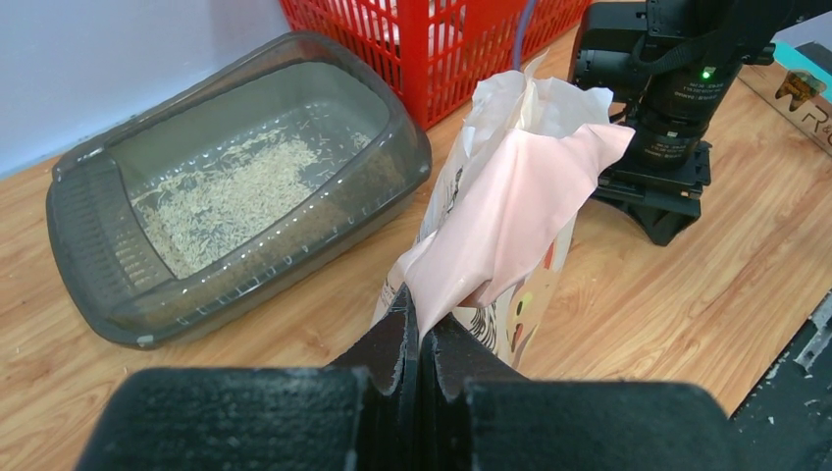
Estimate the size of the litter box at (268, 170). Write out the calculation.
Physical span ≈ 33.5 cm
Edge pixels: (64, 281), (399, 101)
Span in the image = √((399 - 64)² + (281 - 101)²) = 380 px
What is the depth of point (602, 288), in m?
0.43
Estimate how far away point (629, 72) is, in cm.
31.9
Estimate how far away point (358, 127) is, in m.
0.54
